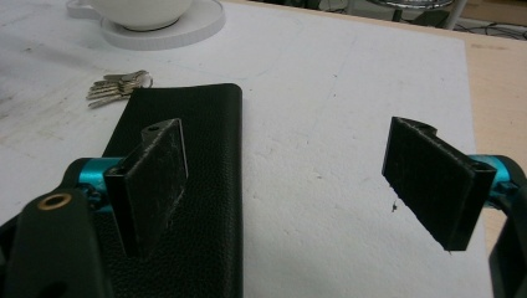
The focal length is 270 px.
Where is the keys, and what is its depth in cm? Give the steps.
Location: (117, 87)
Edges: (88, 95), (149, 76)
Apparent size = sqrt((149 - 88)**2 + (95 - 76)**2) = 64 px
True size ~ 6.0 cm
Distance from the camera = focal length * true size / apparent size = 270 * 6.0 / 64 = 25.3 cm
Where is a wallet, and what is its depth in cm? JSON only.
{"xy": [205, 135], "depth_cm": 18.9}
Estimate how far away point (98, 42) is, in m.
0.344
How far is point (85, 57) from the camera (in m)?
0.318
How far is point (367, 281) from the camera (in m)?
0.138
